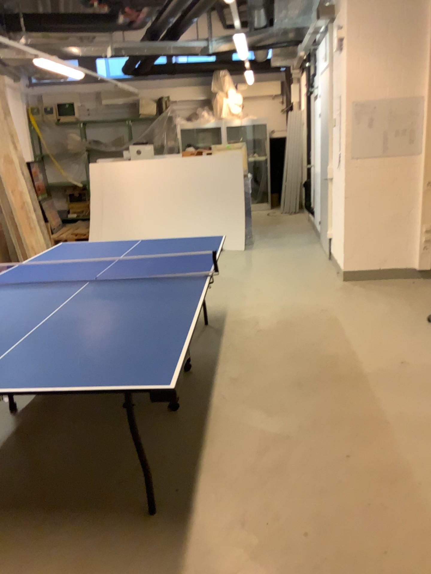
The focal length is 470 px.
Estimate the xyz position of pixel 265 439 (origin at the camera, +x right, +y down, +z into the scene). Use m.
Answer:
(0.27, 0.84, 2.51)

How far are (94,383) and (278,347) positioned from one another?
2127mm

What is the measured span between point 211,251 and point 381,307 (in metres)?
1.96

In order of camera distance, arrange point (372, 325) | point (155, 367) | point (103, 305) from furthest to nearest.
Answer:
point (372, 325) > point (103, 305) > point (155, 367)

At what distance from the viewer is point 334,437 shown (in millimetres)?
2492

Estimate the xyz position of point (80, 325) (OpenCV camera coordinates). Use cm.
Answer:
(-62, 21, 220)

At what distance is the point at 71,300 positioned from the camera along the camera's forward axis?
2572 millimetres

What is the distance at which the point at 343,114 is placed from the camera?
4.77 meters

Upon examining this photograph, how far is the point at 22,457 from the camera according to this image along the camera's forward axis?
2.50m

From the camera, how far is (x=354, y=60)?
4570mm

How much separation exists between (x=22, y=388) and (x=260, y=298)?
3.24m

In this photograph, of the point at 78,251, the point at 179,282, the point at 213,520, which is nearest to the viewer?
the point at 213,520

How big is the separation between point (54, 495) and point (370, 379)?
197 centimetres

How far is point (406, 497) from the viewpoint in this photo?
2.05 metres

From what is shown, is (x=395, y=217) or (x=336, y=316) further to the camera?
(x=395, y=217)

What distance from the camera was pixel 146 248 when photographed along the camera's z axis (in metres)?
3.18

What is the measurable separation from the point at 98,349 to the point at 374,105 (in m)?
3.94

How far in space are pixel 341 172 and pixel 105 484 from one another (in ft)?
12.5

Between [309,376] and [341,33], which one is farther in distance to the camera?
[341,33]

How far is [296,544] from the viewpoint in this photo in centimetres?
185

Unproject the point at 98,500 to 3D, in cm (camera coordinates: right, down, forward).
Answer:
(-53, 100, 216)

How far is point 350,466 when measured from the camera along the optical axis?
2.27 meters
